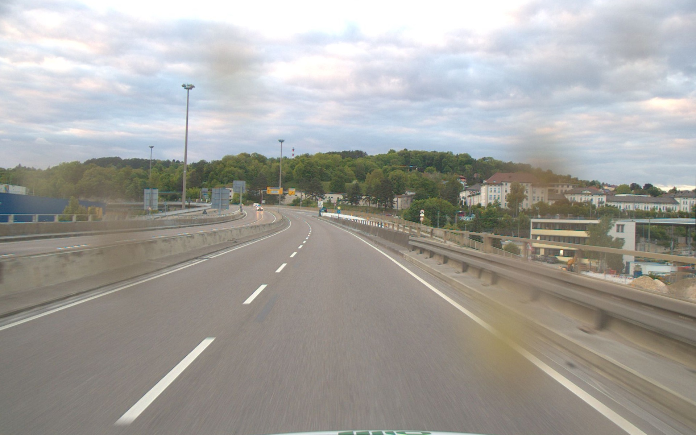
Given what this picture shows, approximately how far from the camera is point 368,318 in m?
8.88

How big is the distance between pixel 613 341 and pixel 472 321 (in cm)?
245

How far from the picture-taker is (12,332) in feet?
25.1

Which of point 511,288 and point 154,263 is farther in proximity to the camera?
point 154,263

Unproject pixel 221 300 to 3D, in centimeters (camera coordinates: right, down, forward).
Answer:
(-244, 151, 1076)

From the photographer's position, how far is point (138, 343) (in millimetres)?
6973

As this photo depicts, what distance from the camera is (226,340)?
7226 mm

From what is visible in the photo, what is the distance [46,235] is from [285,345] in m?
28.2

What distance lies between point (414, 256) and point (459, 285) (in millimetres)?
7211

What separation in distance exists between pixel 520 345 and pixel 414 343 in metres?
1.27

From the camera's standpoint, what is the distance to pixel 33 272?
10.8 metres

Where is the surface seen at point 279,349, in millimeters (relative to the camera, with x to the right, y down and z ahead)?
(-869, 1508, 6821)

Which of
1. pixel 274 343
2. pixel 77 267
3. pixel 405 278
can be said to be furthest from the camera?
pixel 405 278

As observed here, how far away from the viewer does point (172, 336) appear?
7446 millimetres

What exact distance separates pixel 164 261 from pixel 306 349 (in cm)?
1236

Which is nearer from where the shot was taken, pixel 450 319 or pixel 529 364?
pixel 529 364

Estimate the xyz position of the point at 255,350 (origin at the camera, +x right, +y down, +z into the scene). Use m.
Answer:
(-1.13, 1.49, 6.73)

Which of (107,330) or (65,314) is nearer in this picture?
(107,330)

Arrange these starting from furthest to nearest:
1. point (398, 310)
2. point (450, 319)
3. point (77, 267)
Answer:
point (77, 267), point (398, 310), point (450, 319)

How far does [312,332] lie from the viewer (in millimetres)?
7776

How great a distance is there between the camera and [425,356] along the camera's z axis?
645 cm

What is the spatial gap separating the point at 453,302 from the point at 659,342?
4.78 meters

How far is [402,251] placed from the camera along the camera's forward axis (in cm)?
2365
